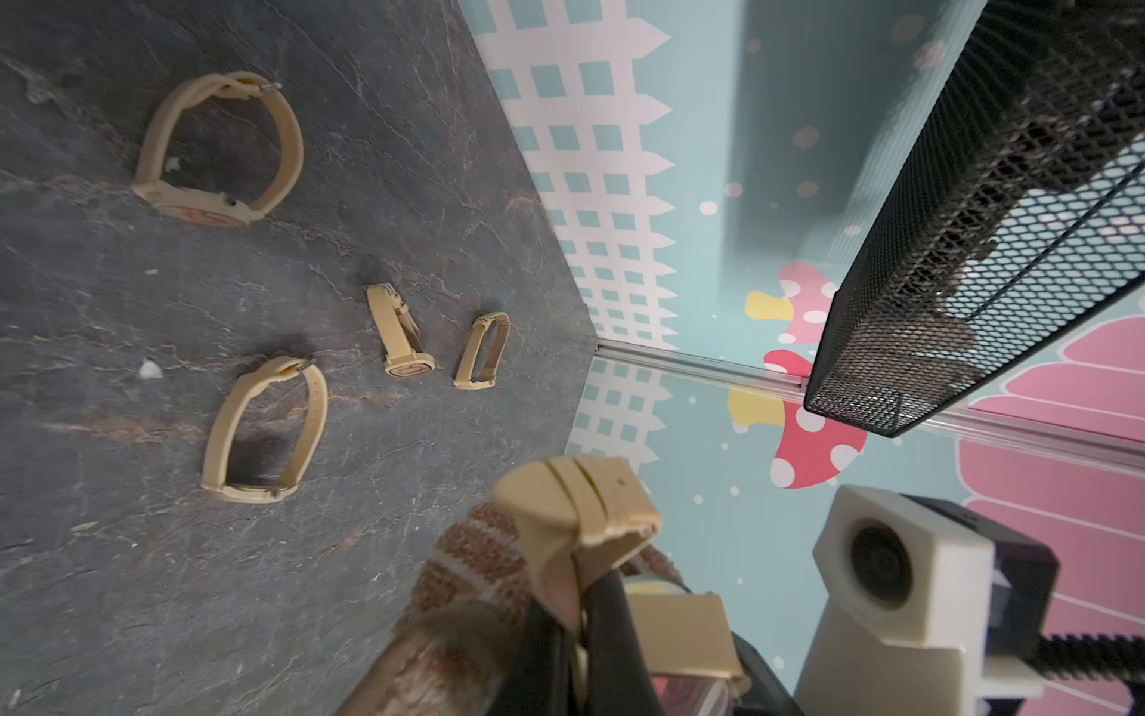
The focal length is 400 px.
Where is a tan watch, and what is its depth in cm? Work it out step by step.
Location: (204, 207)
Endpoints: (203, 224), (245, 71)
Apparent size = √((245 − 203)² + (224 − 71)²) = 159 px
Actual size ≈ 6.9 cm
Distance from the camera = focal length × actual size ÷ apparent size = 400 × 6.9 ÷ 159 = 17.4 cm
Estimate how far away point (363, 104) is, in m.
0.254
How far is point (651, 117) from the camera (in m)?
0.393
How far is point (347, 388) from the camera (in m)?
0.279
